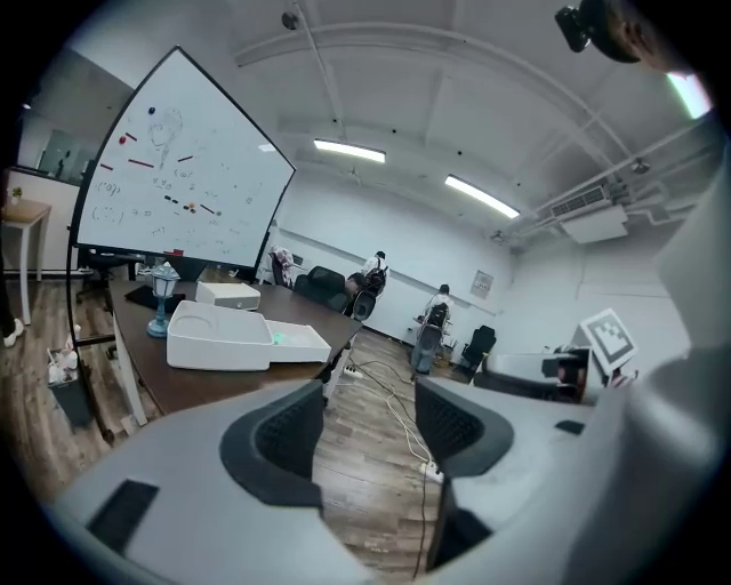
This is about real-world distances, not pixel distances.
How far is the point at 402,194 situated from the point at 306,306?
3.42m

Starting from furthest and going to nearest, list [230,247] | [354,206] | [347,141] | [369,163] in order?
[354,206] → [369,163] → [347,141] → [230,247]

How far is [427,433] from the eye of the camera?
74 mm

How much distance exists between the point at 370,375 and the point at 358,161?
3930 mm

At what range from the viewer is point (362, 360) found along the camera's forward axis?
2.35 meters

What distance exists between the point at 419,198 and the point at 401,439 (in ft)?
13.05

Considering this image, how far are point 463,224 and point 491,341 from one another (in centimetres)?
262.8

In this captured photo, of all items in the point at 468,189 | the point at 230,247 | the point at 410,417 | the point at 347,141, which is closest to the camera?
the point at 230,247

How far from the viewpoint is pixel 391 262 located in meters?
3.59

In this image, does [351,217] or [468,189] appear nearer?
[468,189]

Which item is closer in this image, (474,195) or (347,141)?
(474,195)

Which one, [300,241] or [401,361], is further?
[300,241]

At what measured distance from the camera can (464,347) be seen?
3440mm

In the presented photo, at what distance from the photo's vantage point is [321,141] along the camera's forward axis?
216.6 centimetres

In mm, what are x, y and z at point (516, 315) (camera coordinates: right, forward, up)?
(2995, 2828, -454)

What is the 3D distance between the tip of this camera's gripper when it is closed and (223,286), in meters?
0.81

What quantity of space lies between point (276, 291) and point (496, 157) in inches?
127.37

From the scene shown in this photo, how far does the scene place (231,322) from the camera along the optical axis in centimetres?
40.8

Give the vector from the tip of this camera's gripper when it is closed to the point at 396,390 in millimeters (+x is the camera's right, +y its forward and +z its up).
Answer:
(335, 1777, -1104)

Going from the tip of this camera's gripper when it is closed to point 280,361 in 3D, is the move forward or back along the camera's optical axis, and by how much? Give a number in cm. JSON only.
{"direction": "forward", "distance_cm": 33.6}

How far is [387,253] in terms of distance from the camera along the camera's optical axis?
3.59 metres

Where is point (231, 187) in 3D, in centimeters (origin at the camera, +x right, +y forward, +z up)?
(-82.7, 78.2, 63.9)

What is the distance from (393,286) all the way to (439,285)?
3.209 feet

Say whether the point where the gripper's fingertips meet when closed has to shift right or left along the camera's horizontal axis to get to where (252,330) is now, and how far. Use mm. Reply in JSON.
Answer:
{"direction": "left", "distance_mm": 348}

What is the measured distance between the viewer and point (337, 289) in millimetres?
1539

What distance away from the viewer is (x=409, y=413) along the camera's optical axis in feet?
4.98

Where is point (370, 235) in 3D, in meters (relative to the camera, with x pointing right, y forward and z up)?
(0.055, 3.604, 1.241)
